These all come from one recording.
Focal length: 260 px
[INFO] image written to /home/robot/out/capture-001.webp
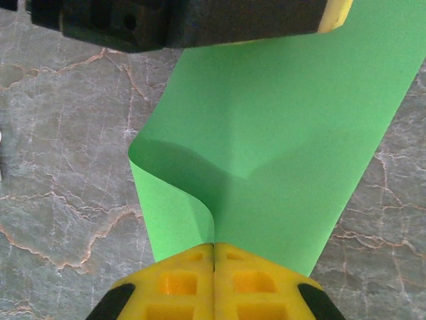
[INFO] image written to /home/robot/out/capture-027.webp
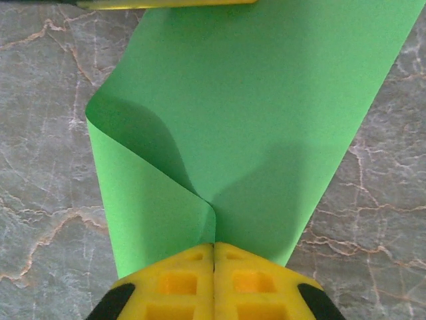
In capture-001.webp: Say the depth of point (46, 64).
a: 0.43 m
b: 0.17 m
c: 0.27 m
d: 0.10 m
b

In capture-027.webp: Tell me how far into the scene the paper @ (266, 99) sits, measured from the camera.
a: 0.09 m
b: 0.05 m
a

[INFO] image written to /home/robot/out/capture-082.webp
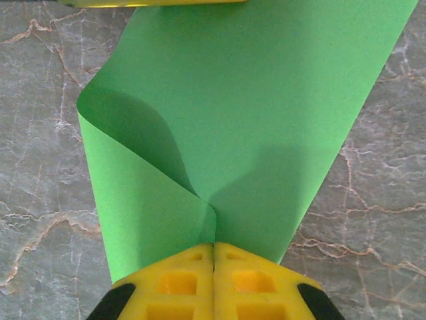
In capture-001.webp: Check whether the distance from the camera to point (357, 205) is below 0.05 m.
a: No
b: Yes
a

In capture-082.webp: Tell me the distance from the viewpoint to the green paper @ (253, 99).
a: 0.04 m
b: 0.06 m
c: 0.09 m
c

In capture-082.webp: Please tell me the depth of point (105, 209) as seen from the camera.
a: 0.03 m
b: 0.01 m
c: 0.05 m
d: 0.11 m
d

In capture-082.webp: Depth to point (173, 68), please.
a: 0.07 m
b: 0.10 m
b

